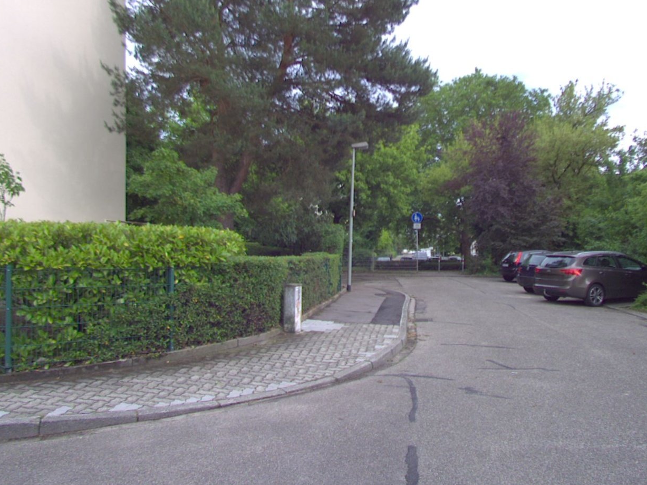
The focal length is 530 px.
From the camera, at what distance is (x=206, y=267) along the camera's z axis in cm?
717

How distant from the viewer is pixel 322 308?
39.1ft

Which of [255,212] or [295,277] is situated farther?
[255,212]

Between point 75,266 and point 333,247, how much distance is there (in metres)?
10.0

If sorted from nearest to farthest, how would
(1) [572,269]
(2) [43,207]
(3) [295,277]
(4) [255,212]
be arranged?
(3) [295,277], (1) [572,269], (2) [43,207], (4) [255,212]

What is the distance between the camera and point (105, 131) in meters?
18.2

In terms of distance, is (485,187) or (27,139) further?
(485,187)

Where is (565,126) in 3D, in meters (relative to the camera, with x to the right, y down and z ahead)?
(16.23, -7.56, 34.50)

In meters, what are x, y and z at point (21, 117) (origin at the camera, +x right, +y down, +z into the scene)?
(-7.87, -3.16, 14.12)

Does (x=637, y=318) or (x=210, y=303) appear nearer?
(x=210, y=303)

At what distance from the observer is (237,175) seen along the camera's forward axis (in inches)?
719

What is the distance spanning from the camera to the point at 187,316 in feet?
22.1

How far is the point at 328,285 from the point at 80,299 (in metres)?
6.99

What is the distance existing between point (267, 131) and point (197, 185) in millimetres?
3343

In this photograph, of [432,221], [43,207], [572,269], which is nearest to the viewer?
[572,269]

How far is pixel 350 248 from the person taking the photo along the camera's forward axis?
53.8 feet

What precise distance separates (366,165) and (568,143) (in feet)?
42.2

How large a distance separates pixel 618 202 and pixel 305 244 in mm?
14559

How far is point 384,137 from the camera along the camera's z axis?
18415 mm

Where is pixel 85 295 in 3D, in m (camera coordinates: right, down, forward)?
(-3.13, 0.68, 7.11)

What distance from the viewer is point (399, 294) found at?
17283 millimetres

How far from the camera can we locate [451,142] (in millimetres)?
45453

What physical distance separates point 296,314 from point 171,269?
8.16 feet
